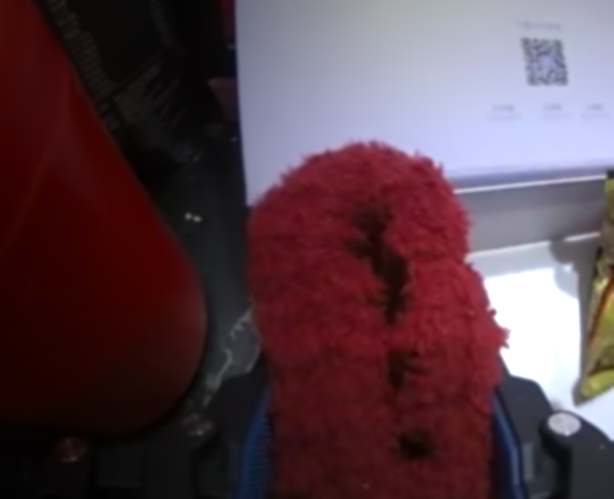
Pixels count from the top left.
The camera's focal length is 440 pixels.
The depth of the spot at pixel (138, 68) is 0.16 m.
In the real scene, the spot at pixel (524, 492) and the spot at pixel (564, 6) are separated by 0.17 m, point to point.
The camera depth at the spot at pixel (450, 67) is 0.14 m.
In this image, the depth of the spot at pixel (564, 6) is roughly 0.13 m.
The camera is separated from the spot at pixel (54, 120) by 0.08 m.
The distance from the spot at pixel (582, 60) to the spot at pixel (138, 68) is 0.18 m.
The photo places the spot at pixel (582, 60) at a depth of 0.13 m.
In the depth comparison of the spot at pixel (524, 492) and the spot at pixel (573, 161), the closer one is the spot at pixel (524, 492).
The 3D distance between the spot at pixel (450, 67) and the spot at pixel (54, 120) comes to 0.12 m.
